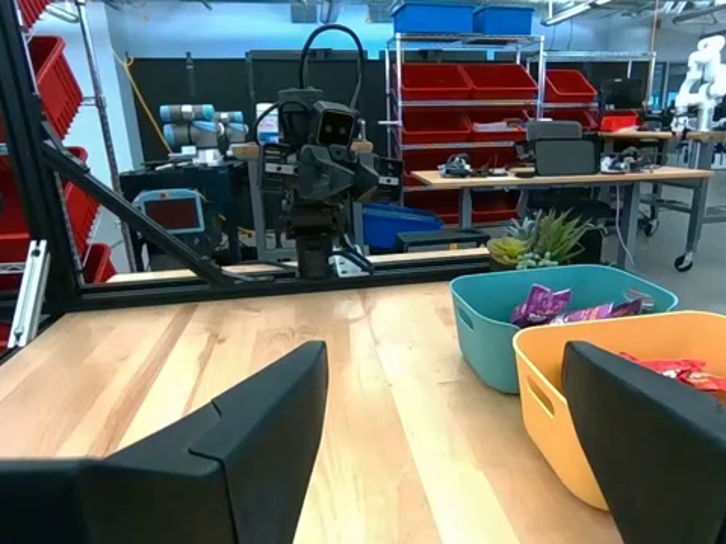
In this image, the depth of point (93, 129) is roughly 3415 millimetres.
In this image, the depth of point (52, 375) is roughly 540 millimetres.
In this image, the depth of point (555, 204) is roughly 3399 millimetres.
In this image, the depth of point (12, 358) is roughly 588 millimetres.
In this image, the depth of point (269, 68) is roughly 4220 millimetres.
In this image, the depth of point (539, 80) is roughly 3545 millimetres.
